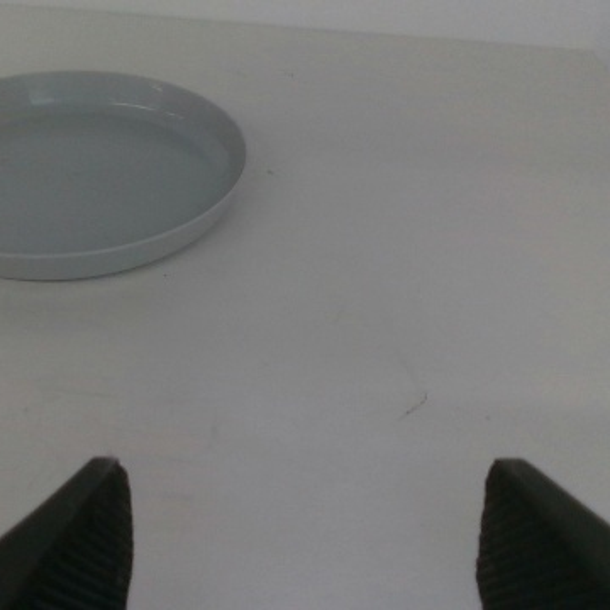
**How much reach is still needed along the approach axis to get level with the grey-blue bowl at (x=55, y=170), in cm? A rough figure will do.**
31 cm

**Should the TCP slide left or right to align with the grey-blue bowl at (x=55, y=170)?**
left

